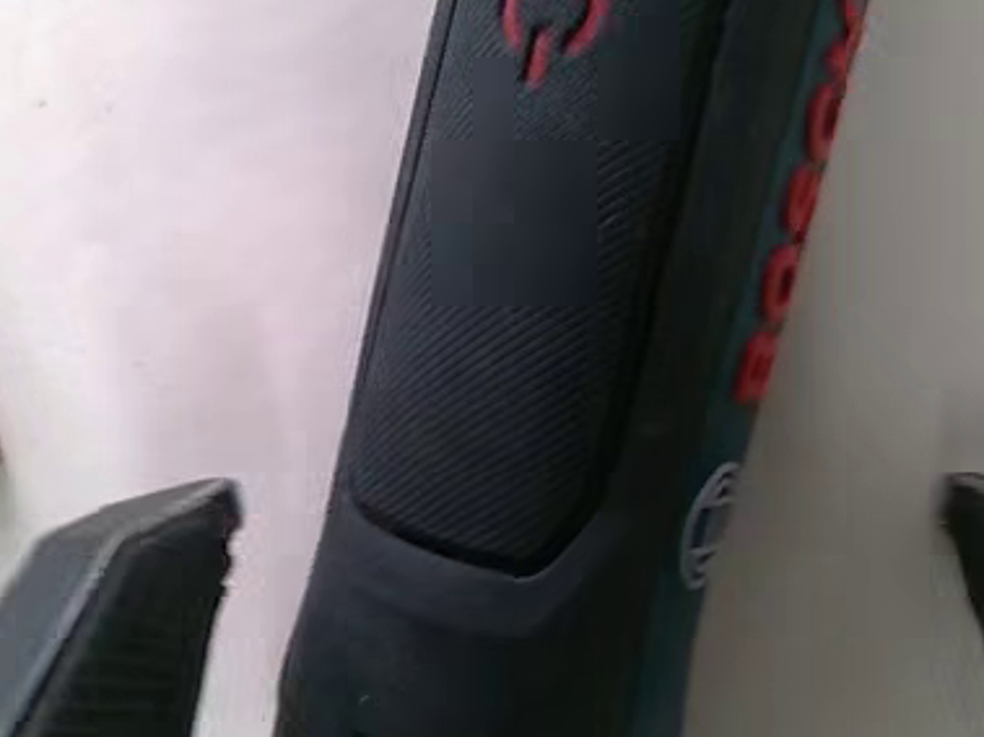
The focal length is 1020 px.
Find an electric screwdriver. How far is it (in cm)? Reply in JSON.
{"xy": [650, 22], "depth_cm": 7.7}
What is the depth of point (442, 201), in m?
0.084
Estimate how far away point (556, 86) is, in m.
0.078
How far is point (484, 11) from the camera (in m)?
0.079
